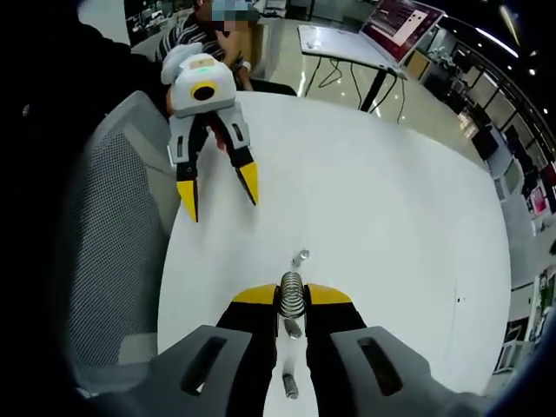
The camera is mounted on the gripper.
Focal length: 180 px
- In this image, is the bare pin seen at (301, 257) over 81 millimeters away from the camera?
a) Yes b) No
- a) Yes
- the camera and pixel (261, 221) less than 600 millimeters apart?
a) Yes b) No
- a) Yes
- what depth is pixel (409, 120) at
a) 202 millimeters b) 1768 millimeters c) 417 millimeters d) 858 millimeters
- b) 1768 millimeters
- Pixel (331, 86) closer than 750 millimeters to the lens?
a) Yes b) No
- b) No
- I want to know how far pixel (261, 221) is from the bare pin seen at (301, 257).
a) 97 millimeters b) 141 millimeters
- a) 97 millimeters
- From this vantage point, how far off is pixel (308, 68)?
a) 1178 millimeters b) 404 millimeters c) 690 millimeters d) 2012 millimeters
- d) 2012 millimeters
